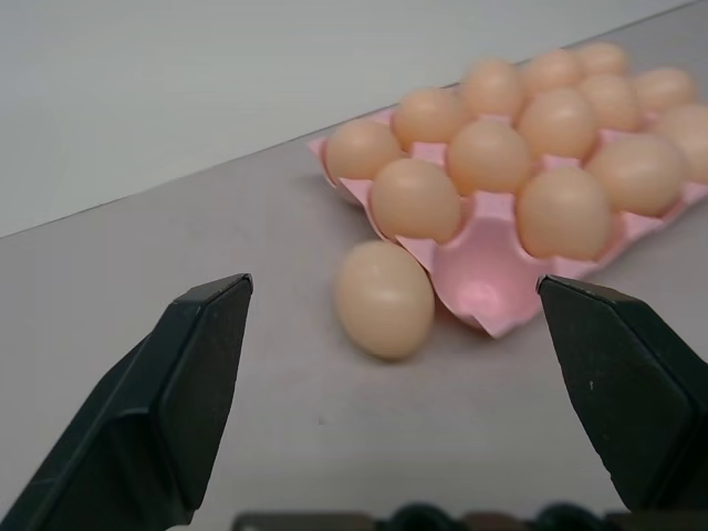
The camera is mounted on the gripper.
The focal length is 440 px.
distance camera to the surface at (601, 341) (inches) = 3.1
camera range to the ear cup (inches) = Not found.
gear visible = No.
foreground pick, the surface at (372, 295) vs the surface at (666, 448) = surface at (666, 448)
single loose egg (x, y) = (384, 299)
